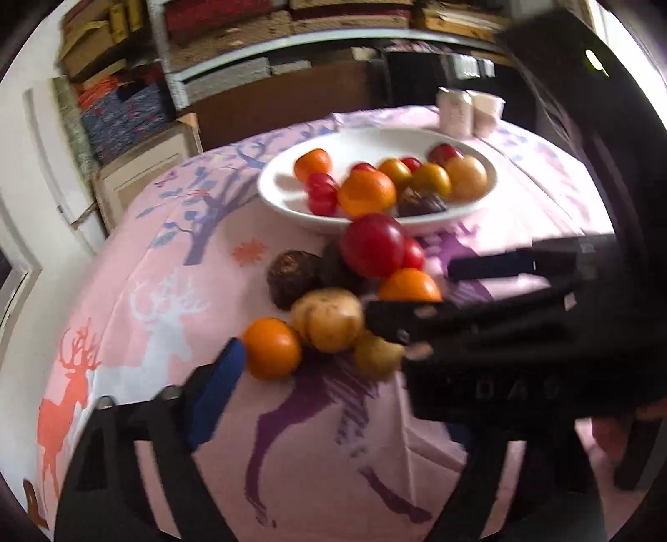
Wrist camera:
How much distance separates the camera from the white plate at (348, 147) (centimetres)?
33.0
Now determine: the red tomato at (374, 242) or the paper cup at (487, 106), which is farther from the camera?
paper cup
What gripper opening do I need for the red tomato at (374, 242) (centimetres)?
3.5
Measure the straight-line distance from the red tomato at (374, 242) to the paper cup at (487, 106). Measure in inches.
16.6
